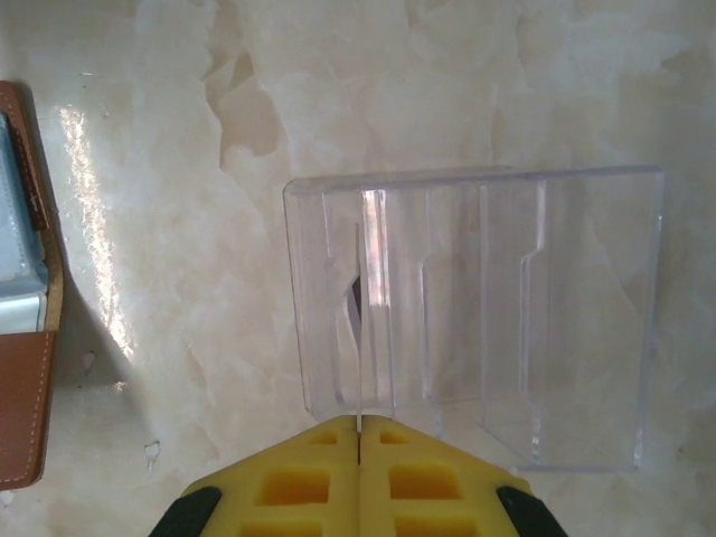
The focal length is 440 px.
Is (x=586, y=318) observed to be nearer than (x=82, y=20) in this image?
No

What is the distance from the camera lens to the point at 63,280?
18.5 cm

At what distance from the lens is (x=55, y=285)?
184 millimetres

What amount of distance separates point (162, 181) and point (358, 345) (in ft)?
0.357

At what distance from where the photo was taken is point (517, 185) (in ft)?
0.619

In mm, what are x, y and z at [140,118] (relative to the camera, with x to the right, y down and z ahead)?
(-87, -62, 175)

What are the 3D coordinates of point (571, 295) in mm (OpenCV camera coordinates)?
(97, 10, 200)

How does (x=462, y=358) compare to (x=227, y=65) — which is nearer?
(x=227, y=65)

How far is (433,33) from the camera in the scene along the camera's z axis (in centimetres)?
17.4

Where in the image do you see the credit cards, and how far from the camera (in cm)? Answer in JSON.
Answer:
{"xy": [358, 335], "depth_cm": 19.9}

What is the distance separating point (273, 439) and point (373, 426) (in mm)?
140

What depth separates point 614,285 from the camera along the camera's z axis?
0.657ft

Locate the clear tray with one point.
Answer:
(559, 313)

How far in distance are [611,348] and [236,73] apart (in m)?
0.206

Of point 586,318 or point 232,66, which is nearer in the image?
point 232,66

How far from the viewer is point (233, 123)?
17.7 cm

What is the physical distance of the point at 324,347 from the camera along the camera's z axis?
0.655ft

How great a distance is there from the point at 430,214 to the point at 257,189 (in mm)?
74

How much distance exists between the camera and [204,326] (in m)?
0.195
